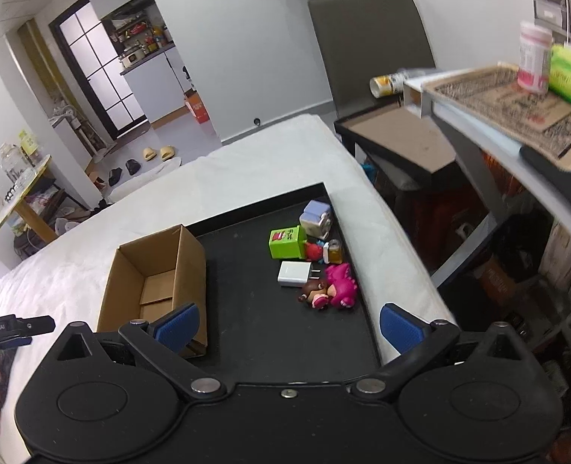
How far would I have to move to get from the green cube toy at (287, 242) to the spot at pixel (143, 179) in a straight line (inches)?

68.5 in.

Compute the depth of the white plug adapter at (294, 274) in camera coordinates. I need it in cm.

39.7 cm.

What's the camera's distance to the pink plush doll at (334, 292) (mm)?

352 mm.

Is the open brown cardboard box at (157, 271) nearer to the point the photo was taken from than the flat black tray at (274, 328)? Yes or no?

No.

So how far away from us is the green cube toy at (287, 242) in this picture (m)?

0.406 m.

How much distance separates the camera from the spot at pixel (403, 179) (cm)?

50.1 cm.

